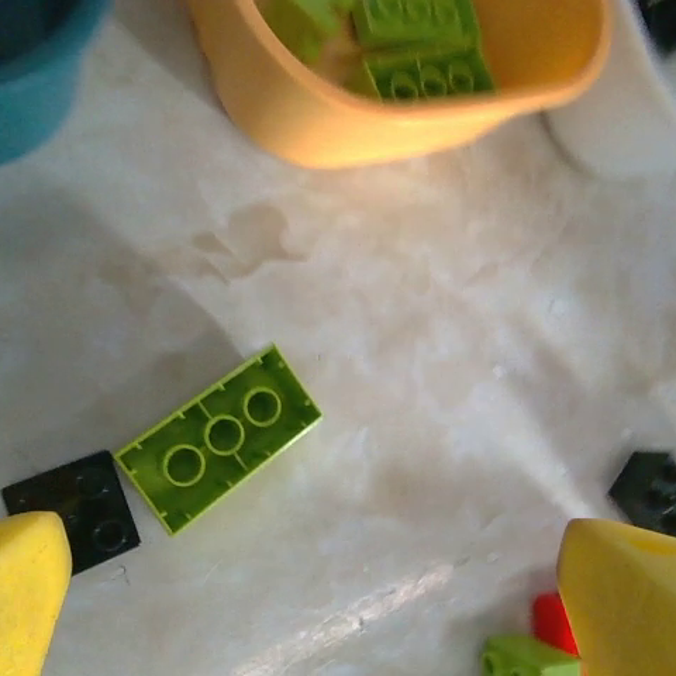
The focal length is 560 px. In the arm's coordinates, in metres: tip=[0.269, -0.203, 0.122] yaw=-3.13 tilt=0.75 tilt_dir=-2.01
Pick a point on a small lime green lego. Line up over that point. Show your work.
Small lime green lego: pixel (203, 449)
Spot straight below the gripper: (205, 502)
Gap right in the picture ≈ -0.001 m
Gap up in the picture ≈ 0.017 m
Picture right, in the arm's axes = (cos(yaw), sin(yaw)) = (cos(-3.13), sin(-3.13)) = (-1.000, -0.012)
Picture up, in the arm's axes = (-sin(yaw), cos(yaw)) = (0.012, -1.000)
Move = gap right * picture right + gap up * picture up = -0.001 * (-1.000, -0.012) + 0.017 * (0.012, -1.000) = (0.001, -0.017) m
Target = tip + move = (0.269, -0.203) + (0.001, -0.017) = (0.270, -0.220) m
Distance to move = sqrt(0.001^2 + (-0.017)^2) = 0.017 m
Lined up before the move (within 0.02 m)? 0.017 < 0.02, so yes
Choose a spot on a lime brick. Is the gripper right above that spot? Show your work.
Lime brick: pixel (510, 655)
Spot straight below the gripper: (205, 502)
Gap right in the picture ≈ 0.122 m
Gap up in the picture ≈ -0.061 m
Picture right, in the arm's axes = (cos(yaw), sin(yaw)) = (cos(-3.13), sin(-3.13)) = (-1.000, -0.012)
Picture up, in the arm's axes = (-sin(yaw), cos(yaw)) = (0.012, -1.000)
Move = gap right * picture right + gap up * picture up = 0.122 * (-1.000, -0.012) + (-0.061) * (0.012, -1.000) = (-0.123, 0.060) m
Target = tip + move = (0.269, -0.203) + (-0.123, 0.060) = (0.146, -0.143) m
Distance to move = sqrt((-0.123)^2 + 0.060^2) = 0.137 m
Lined up (within 0.02 m)? 0.137 >= 0.02, so no
